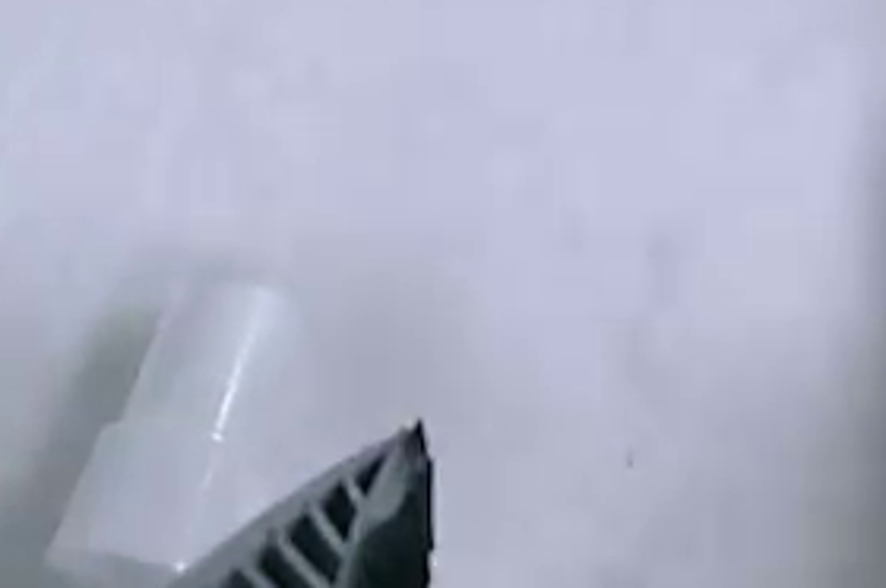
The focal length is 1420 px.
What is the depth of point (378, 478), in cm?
12.6
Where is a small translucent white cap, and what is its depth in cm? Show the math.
Position in the image: (188, 463)
Edges: (132, 583), (279, 296)
Span in pixels = √((279 - 132)² + (583 - 296)²) = 322 px
Physical span ≈ 4.4 cm
Depth = focal length · physical span / span in pixels = 1420 · 4.4 / 322 = 19.4 cm
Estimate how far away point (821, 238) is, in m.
0.228
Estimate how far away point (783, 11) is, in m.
0.251
